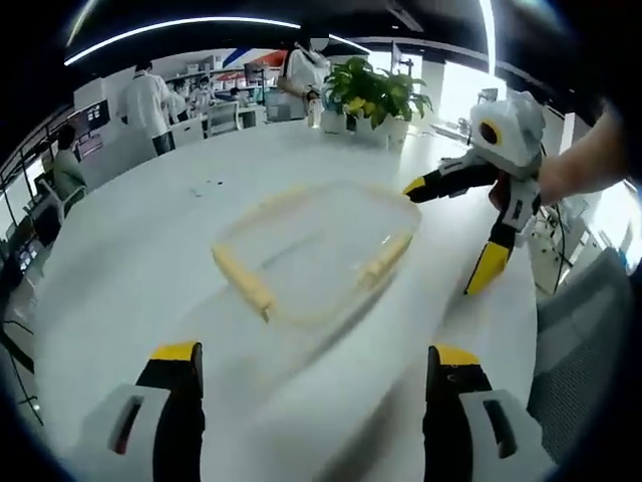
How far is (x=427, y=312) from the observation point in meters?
0.188

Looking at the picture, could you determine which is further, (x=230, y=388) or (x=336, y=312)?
(x=336, y=312)

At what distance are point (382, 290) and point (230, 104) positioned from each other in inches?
134.88

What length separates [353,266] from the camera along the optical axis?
235 mm

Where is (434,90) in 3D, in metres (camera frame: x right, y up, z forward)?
(2.761, 3.722, 3.434)

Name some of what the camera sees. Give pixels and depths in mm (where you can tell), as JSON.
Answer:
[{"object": "white table", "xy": [130, 271]}, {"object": "food container", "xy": [319, 249], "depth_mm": 255}, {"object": "yellow latches", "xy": [244, 282], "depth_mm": 118}]

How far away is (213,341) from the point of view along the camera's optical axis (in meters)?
0.157

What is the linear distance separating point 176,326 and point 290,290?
0.406 ft

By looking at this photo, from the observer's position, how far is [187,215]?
12.02 inches

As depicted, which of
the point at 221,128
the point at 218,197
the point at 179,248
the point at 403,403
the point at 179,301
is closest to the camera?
the point at 403,403

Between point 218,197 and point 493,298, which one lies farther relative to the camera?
point 218,197

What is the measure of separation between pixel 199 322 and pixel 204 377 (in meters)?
0.055

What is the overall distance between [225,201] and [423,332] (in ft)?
1.144

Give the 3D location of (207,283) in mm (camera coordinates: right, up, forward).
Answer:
(-120, -39, 205)

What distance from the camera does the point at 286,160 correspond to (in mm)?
503

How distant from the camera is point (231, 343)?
0.158 metres

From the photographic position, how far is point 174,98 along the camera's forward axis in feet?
7.607

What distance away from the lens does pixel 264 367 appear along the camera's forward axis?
0.147 meters
